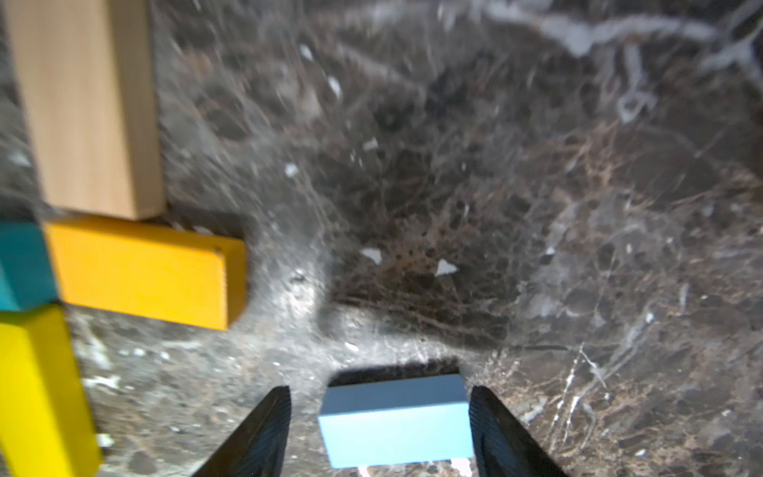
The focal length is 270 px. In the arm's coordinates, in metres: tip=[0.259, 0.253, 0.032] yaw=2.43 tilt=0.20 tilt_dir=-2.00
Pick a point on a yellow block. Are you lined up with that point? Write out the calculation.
Yellow block: at (128, 267)
Going straight down, the gripper lands at: (382, 357)
Offset right in the picture ~ -0.086 m
Offset up in the picture ~ 0.043 m
Picture right, in the arm's axes = (cos(yaw), sin(yaw)) = (cos(2.43), sin(2.43)) = (-0.757, 0.653)
Picture up, in the arm's axes = (-sin(yaw), cos(yaw)) = (-0.653, -0.757)
Move = offset right * picture right + offset up * picture up = -0.086 * (-0.757, 0.653) + 0.043 * (-0.653, -0.757) = (0.037, -0.089) m
Goal = tip + move = (0.259, 0.253) + (0.037, -0.089) = (0.296, 0.164) m
Distance to move = sqrt(0.037**2 + (-0.089)**2) = 0.096 m
Lined up (within 0.02 m)? 0.096 >= 0.02, so no
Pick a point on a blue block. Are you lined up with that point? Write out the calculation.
Blue block: at (390, 423)
Going straight down, the gripper lands at: (382, 357)
Offset right in the picture ~ 0.004 m
Offset up in the picture ~ -0.016 m
Picture right, in the arm's axes = (cos(yaw), sin(yaw)) = (cos(2.43), sin(2.43)) = (-0.757, 0.653)
Picture up, in the arm's axes = (-sin(yaw), cos(yaw)) = (-0.653, -0.757)
Move = offset right * picture right + offset up * picture up = 0.004 * (-0.757, 0.653) + (-0.016) * (-0.653, -0.757) = (0.007, 0.015) m
Goal = tip + move = (0.259, 0.253) + (0.007, 0.015) = (0.266, 0.268) m
Distance to move = sqrt(0.007**2 + 0.015**2) = 0.017 m
Lined up (within 0.02 m)? 0.017 < 0.02, so yes
